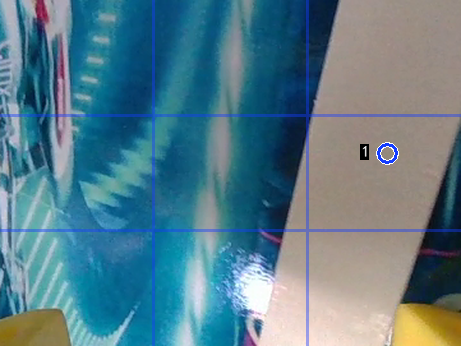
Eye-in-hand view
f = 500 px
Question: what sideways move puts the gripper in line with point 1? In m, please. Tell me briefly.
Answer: To be in line with point 1, the fingertips should slide 0.027 meters right.

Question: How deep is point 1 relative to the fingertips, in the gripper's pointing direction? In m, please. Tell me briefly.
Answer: The axial distance from the jaws to point 1 is 0.008 meters.

